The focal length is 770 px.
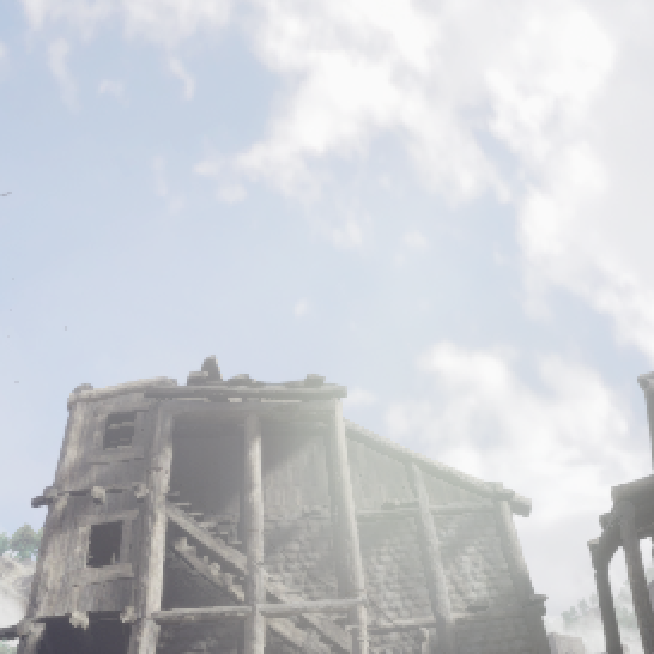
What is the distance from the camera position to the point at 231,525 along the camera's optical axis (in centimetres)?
2219

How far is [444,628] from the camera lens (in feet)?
69.1

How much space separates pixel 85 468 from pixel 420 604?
30.4 ft

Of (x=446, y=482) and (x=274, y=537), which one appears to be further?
(x=446, y=482)

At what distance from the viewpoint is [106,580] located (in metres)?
19.0

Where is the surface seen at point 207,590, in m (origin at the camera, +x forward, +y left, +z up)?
(21.24, 2.78, -6.38)

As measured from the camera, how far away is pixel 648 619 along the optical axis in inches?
767

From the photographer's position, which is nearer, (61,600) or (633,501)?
(61,600)

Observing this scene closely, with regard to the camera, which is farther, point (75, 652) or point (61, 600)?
point (75, 652)

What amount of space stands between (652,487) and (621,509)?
1.07 meters

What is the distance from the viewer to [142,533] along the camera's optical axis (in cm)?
1964

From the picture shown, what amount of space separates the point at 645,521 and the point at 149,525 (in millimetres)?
14942

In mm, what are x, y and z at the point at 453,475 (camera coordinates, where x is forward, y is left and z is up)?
(23551, -3950, -4260)

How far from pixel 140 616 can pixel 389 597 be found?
21.3ft

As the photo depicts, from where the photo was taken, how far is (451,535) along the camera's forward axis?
2267cm

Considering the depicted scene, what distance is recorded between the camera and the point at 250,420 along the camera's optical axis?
21.4 m

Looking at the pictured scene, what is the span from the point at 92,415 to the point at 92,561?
4943mm

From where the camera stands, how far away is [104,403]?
21499 mm

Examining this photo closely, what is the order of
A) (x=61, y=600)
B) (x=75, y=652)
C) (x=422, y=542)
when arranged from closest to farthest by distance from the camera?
(x=61, y=600), (x=75, y=652), (x=422, y=542)

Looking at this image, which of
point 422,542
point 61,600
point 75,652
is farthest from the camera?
point 422,542

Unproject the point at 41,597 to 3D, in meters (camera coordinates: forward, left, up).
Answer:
(18.67, 5.90, -5.57)

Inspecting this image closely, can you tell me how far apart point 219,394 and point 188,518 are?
3262 millimetres

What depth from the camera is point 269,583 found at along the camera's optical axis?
63.2ft
